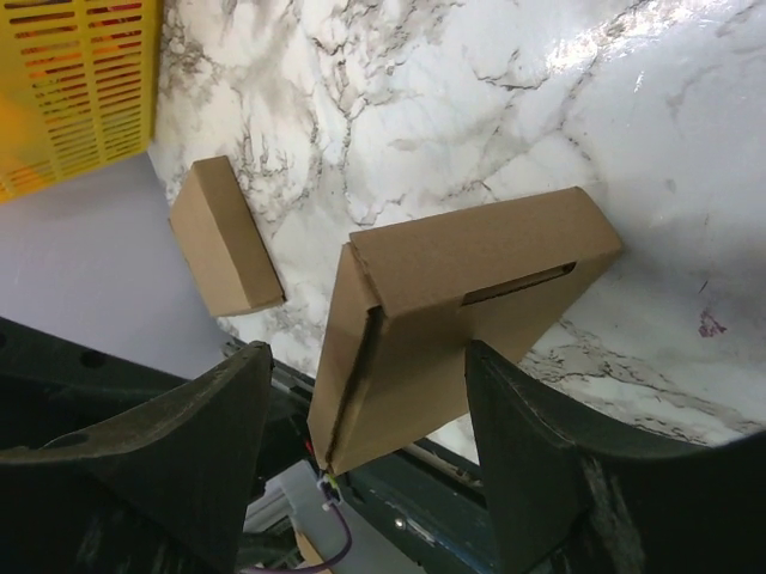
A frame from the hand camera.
Should the jaws be shifted right to match up with the basket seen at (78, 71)?
A) No
B) Yes
A
How far from the camera would you say the basket is?
A) 742mm
B) 398mm
B
lateral offset of the cardboard seen at (219, 239) from the gripper fingers?
A) 136mm left
B) 136mm right
A
What direction, left or right, puts the gripper in line with the box seen at (493, 272)?
A) left
B) right
B
